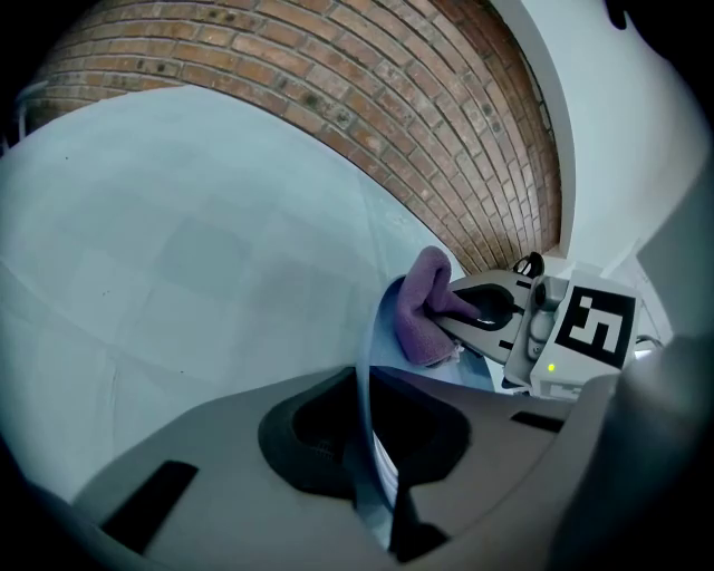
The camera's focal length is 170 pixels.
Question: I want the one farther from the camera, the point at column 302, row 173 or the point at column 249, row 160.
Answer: the point at column 302, row 173

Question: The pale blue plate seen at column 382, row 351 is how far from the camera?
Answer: 137 mm

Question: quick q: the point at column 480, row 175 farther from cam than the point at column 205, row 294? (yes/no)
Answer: yes

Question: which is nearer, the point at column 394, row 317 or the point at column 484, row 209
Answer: the point at column 394, row 317

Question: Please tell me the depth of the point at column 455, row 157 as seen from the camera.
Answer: 428 mm

